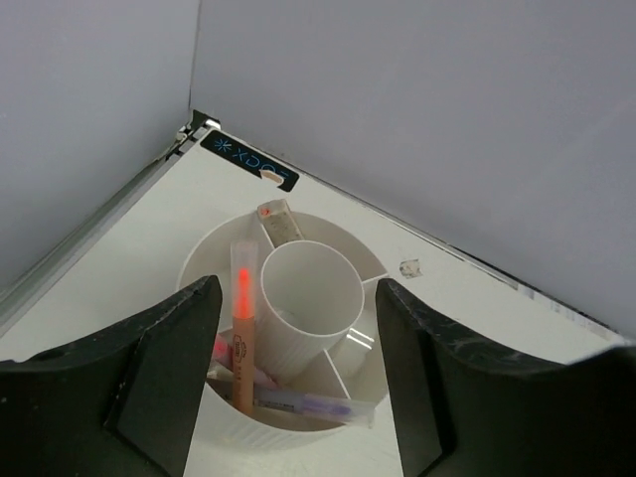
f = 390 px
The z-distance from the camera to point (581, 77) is 31.5 centimeters.
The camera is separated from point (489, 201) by 43.0 centimeters.
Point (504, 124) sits 36.4 centimeters from the camera.
